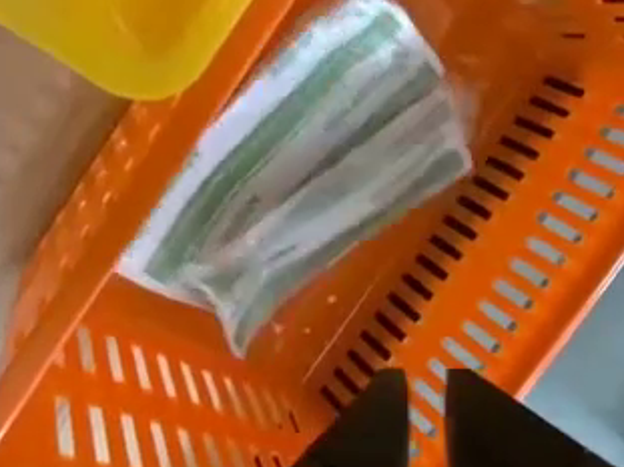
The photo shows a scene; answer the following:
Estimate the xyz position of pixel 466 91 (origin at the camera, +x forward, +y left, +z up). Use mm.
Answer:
(179, -43, 39)

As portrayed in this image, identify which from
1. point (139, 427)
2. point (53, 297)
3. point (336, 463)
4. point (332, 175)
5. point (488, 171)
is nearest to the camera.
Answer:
point (336, 463)

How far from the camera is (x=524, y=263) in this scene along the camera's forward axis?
16.8 cm

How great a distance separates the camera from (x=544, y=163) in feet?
0.574

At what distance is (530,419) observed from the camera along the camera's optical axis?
0.259 feet

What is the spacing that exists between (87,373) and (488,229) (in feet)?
0.355

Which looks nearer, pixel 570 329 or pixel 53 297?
pixel 53 297

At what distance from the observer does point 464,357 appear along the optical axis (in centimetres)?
16.9

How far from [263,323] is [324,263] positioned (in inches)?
0.91

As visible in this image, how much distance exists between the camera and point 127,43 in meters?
0.086

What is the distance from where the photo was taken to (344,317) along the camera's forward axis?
192 mm

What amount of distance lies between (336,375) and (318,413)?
1.2 centimetres

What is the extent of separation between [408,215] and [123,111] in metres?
0.082

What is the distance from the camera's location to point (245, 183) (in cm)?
15.4

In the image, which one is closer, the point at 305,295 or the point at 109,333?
the point at 109,333

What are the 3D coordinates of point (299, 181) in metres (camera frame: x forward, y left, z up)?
(0.162, 0.002, 0.013)

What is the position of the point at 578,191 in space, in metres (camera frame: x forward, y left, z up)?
(0.165, -0.070, 0.011)

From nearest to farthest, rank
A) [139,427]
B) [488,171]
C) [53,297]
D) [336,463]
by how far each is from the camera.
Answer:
[336,463] < [53,297] < [139,427] < [488,171]

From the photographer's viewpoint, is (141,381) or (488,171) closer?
(141,381)

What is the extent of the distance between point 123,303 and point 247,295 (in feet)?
0.098

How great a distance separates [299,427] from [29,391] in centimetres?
9.8

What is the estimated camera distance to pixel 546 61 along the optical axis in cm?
18.2

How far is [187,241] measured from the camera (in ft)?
0.495
